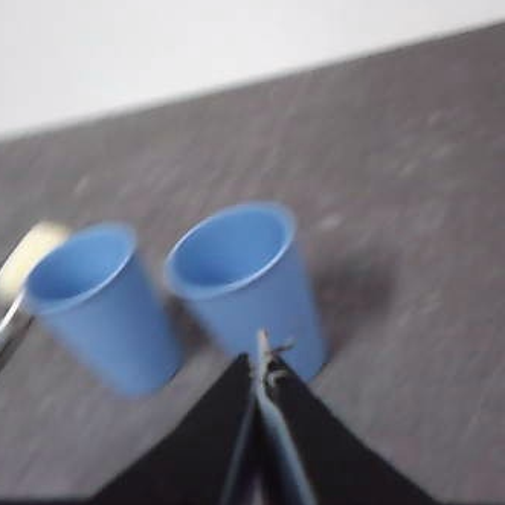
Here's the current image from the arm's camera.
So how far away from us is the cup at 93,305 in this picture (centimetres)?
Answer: 43.2 centimetres
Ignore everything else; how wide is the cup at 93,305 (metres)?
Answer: 0.069 metres
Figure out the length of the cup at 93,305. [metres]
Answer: 0.121 metres
